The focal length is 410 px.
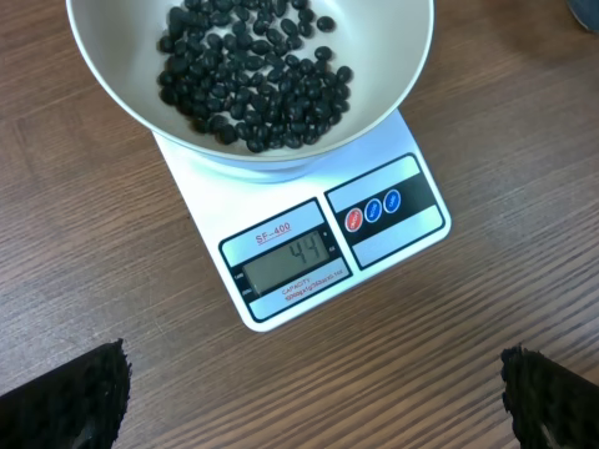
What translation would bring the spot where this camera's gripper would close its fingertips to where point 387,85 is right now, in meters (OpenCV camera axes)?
(0.042, -0.108, 0.118)

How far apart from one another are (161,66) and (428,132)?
0.609ft

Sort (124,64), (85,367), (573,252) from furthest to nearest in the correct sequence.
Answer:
(573,252) → (124,64) → (85,367)

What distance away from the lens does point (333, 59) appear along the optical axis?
25.4 cm

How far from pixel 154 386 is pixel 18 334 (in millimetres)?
87

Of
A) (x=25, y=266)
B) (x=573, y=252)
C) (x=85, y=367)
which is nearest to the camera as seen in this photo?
(x=85, y=367)

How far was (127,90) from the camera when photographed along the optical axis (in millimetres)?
196

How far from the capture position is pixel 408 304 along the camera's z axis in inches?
10.78

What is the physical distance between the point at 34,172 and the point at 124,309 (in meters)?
0.106

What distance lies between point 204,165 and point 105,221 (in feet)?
0.251

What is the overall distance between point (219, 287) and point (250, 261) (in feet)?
0.109

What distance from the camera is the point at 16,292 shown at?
258mm

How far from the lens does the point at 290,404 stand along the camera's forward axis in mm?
258

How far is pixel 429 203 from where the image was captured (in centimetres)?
26.6

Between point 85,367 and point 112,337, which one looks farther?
point 112,337

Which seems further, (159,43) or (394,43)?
(159,43)

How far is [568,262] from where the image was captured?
0.943ft

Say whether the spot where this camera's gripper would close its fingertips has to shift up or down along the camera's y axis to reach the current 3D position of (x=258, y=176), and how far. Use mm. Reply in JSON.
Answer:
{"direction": "up", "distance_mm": 63}

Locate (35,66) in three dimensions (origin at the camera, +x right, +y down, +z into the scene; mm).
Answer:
(-176, -106, 280)

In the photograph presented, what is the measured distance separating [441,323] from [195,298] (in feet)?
0.544

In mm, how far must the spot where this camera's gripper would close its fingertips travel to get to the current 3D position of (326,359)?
178

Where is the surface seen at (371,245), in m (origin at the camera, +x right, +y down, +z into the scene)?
(0.047, 0.013, 0.260)

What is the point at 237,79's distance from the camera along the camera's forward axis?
0.239 m

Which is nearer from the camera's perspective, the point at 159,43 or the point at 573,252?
the point at 159,43

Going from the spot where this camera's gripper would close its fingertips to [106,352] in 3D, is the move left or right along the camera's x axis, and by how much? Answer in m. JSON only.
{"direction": "left", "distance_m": 0.047}

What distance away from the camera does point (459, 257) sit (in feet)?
0.924

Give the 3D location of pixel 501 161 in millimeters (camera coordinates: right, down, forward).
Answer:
(152, -48, 296)
